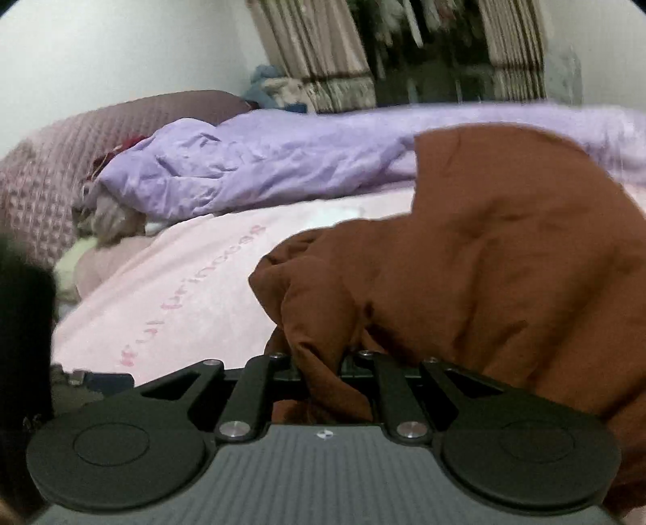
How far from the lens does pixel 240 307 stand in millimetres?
327

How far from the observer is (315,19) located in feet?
5.554

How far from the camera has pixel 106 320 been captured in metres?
0.371

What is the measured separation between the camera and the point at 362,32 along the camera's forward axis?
7.030 ft

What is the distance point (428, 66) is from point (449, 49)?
30.4 cm

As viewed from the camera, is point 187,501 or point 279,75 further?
point 279,75

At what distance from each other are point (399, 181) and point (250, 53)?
2555mm

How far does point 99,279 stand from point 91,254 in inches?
6.94

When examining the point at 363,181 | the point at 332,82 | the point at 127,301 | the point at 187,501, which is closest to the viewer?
the point at 187,501

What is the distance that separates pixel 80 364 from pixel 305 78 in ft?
7.625

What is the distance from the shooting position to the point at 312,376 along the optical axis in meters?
0.093

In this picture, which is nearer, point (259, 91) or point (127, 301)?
point (127, 301)

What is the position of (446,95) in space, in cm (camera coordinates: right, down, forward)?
(125.9, -188.7, 258.6)

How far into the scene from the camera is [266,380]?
0.257ft

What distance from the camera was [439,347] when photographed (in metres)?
0.112

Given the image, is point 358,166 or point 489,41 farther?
point 489,41

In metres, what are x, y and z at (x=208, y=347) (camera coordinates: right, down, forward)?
(-0.120, 0.074, 0.282)

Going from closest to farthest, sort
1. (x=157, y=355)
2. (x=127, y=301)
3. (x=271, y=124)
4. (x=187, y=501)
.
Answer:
1. (x=187, y=501)
2. (x=157, y=355)
3. (x=127, y=301)
4. (x=271, y=124)

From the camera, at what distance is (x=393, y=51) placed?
7.632 ft

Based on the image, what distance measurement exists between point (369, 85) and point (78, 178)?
202.1 cm

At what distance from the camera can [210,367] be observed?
83 millimetres

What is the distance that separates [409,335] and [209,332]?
0.813ft

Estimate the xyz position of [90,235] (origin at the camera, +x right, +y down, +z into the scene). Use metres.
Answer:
(-0.811, -0.133, 0.791)
